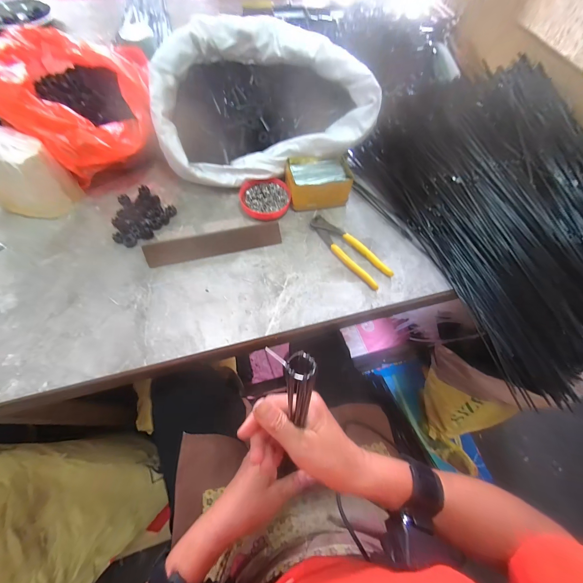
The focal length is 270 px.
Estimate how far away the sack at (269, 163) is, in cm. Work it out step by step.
Edges: (150, 101), (382, 101)
Real size parallel to the image plane ≈ 41.0 cm
Size in pixels = 382 - 150 = 232 px
Depth = focal length · real size / size in pixels = 270 · 41.0 / 232 = 47.7 cm
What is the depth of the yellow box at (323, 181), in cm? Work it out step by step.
Edges: (285, 180), (353, 180)
Real size parallel to the image plane ≈ 12.6 cm
Size in pixels = 353 - 285 = 68 px
Depth = focal length · real size / size in pixels = 270 · 12.6 / 68 = 50.0 cm
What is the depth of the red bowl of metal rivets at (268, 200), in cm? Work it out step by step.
Edges: (238, 199), (291, 199)
Real size parallel to the image plane ≈ 9.6 cm
Size in pixels = 291 - 238 = 53 px
Depth = focal length · real size / size in pixels = 270 · 9.6 / 53 = 48.9 cm
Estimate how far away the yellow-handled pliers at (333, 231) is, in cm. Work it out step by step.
Edges: (316, 214), (388, 277)
Real size parallel to the image plane ≈ 16.3 cm
Size in pixels = √((388 - 316)² + (277 - 214)²) = 96 px
Depth = focal length · real size / size in pixels = 270 · 16.3 / 96 = 45.8 cm
